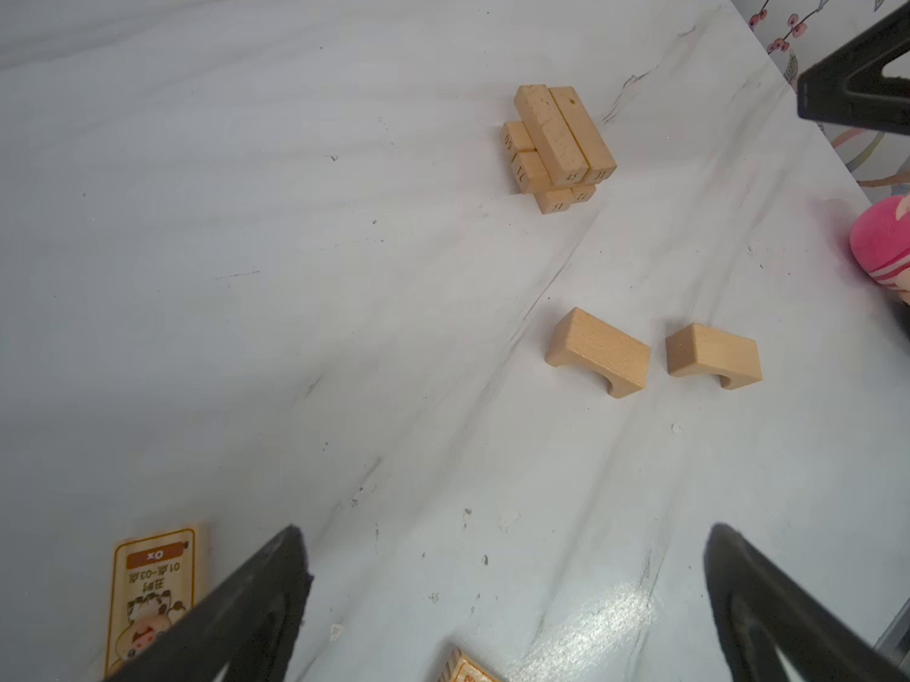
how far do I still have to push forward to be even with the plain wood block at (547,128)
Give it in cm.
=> 26.0cm or so.
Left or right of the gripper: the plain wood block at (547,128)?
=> Right.
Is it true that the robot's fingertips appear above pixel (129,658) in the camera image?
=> Yes.
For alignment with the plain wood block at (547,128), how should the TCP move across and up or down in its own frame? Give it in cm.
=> Move the gripper 3.3cm right and 7.0cm up.
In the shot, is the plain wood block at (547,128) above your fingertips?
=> Yes.
